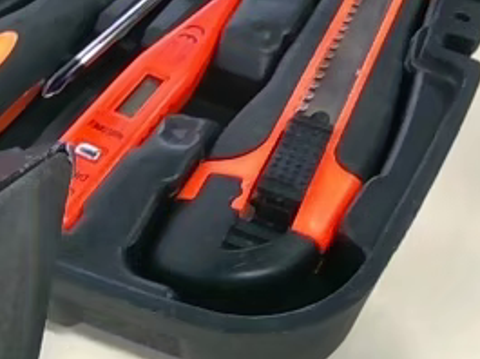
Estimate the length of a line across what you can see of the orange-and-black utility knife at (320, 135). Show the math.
Actual span ≈ 3.7 cm
Opposite edges: (260, 93), (374, 173)
Span in the image = √((374 - 260)² + (173 - 93)²) = 139 px
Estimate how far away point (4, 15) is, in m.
0.211
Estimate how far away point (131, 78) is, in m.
0.190
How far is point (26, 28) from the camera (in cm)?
19.8
